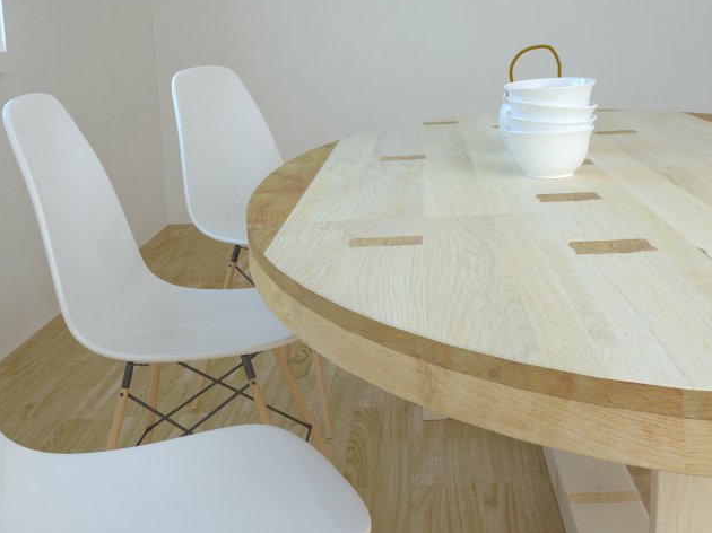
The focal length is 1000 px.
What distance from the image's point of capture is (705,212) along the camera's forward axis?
4.27 feet

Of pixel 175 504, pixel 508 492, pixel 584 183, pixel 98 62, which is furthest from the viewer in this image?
pixel 98 62

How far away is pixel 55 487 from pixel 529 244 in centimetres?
63

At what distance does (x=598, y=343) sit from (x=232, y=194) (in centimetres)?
202

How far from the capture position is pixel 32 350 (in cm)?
333

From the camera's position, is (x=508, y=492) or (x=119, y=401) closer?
(x=119, y=401)

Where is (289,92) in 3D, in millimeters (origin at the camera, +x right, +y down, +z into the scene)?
(-341, -894, 5087)

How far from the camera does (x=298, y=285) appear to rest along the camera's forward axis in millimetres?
1083

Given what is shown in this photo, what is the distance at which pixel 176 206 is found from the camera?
5.27 meters

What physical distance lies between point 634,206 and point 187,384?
183 cm

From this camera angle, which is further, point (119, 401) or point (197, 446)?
point (119, 401)

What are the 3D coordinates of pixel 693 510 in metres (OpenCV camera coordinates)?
(0.40, 0.29, 1.21)

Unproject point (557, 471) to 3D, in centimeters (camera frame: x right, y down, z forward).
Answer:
(40, 41, 205)

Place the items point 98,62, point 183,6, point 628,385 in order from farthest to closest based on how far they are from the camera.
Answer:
point 183,6
point 98,62
point 628,385

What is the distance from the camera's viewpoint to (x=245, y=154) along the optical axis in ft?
9.27

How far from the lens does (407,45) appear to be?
16.4 feet

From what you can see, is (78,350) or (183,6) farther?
(183,6)

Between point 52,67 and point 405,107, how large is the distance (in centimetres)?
195

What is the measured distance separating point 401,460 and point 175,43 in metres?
3.29

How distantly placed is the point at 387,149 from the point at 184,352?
67 centimetres

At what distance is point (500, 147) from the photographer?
206 centimetres

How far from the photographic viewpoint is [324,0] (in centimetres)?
496

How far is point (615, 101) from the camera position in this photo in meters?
4.99
